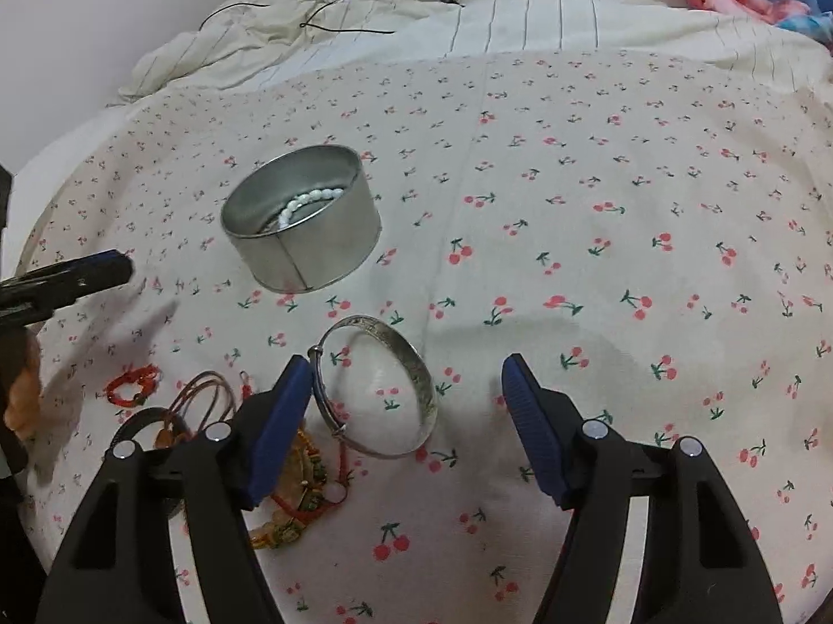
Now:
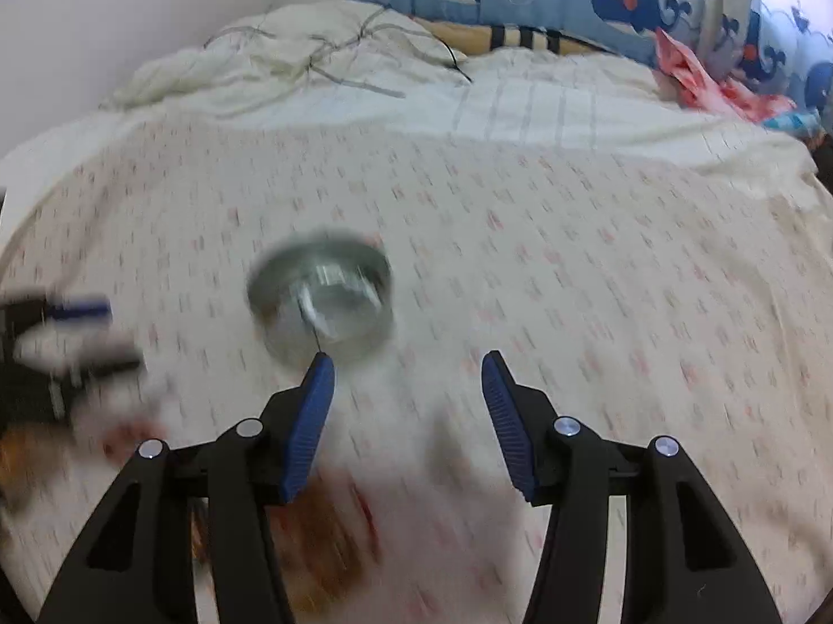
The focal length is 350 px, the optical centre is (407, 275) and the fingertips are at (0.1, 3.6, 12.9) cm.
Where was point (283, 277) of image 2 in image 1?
[265, 200]
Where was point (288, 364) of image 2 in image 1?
[268, 279]
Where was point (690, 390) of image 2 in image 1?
[728, 270]
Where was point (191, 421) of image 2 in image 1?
[183, 352]
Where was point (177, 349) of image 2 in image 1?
[175, 287]
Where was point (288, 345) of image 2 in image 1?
[270, 264]
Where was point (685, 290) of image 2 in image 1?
[710, 167]
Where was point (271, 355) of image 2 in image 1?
[255, 276]
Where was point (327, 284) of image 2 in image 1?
[313, 201]
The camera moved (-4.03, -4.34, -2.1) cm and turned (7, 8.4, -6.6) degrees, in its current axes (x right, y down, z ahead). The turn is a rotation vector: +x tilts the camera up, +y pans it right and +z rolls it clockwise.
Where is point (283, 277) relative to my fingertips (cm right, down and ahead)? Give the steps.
In image 1: (265, 200)
Lens distortion: small
With the camera's turn undone = (265, 200) rotated by (-7, -8.4, 6.6) degrees = (213, 220)
Shift in x = 213 - 283 = -70 px
Pixels from centre = 213 - 407 = -194 px
Depth = (focal length * move right - pixels from centre * move ahead) / shift = (350 * (-4.03) - (-194) * (-2.1)) / (-70) = (-1410.5 - 407.4) / (-70) = -1817.9 / (-70) = 26.0 cm
Right of the camera: about -9.7 cm
Down from the camera: about 0.2 cm
Offset = (right, down, depth) - fingertips = (-9.7, 0.2, 26.0) - (0.1, 3.6, 12.9) = (-9.8, -3.4, 13.1) cm
Between the fingers? no
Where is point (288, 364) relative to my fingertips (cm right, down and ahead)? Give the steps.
In image 1: (268, 279)
Lens distortion: small
With the camera's turn undone = (268, 279) rotated by (-7, -8.4, 6.6) degrees = (201, 303)
Shift in x = 201 - 288 = -87 px
Pixels from centre = 201 - 407 = -206 px
Depth = (focal length * move right - pixels from centre * move ahead) / shift = (350 * (-4.03) - (-206) * (-2.1)) / (-87) = (-1410.5 - 432.6) / (-87) = -1843.1 / (-87) = 21.2 cm
Right of the camera: about -7.7 cm
Down from the camera: about 5.7 cm
Offset = (right, down, depth) - fingertips = (-7.7, 5.7, 21.2) - (0.1, 3.6, 12.9) = (-7.8, 2.1, 8.3) cm
Between the fingers? no
